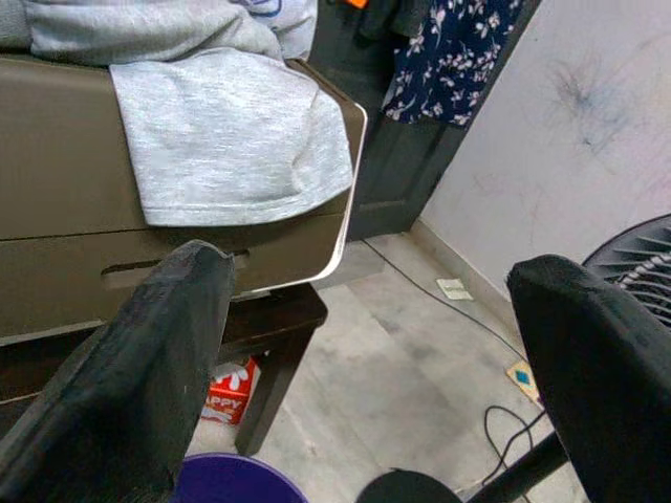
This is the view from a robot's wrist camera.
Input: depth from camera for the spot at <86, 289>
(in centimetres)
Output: 33.6 centimetres.
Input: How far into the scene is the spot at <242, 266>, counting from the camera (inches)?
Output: 16.6 inches.
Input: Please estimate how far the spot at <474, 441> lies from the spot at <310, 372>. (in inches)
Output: 17.2 inches.
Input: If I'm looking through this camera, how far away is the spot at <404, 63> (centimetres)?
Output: 96.6 centimetres.
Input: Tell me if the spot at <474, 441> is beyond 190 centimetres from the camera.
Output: No.
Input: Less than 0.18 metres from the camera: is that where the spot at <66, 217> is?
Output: No.
